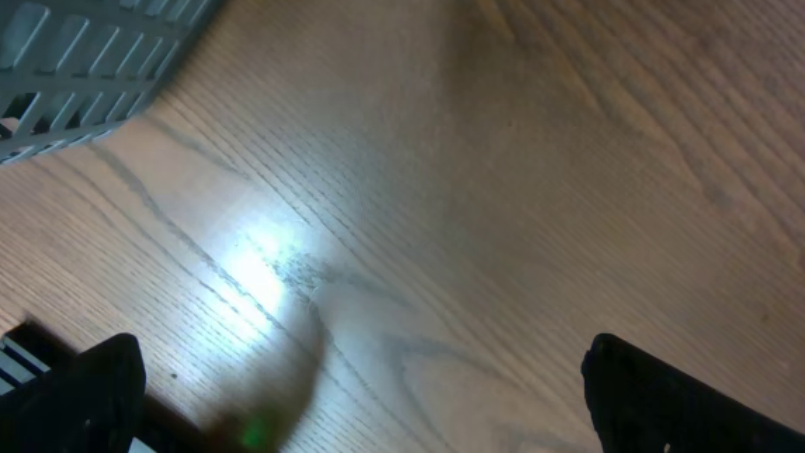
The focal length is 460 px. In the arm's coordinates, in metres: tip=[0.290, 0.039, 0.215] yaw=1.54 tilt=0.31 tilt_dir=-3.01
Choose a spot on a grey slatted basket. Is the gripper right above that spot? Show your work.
Grey slatted basket: at (54, 30)
Going straight down, the gripper lands at: (375, 200)
Offset right in the picture ~ -0.117 m
Offset up in the picture ~ 0.084 m
Picture right, in the arm's axes = (cos(yaw), sin(yaw)) = (cos(1.54), sin(1.54)) = (0.031, 1.000)
Picture up, in the arm's axes = (-sin(yaw), cos(yaw)) = (-1.000, 0.031)
Move = offset right * picture right + offset up * picture up = -0.117 * (0.031, 1.000) + 0.084 * (-1.000, 0.031) = (-0.088, -0.114) m
New position = tip + move = (0.290, 0.039) + (-0.088, -0.114) = (0.202, -0.075) m
Distance to move = sqrt((-0.088)**2 + (-0.114)**2) = 0.144 m
Lined up (within 0.02 m)? 0.144 >= 0.02, so no
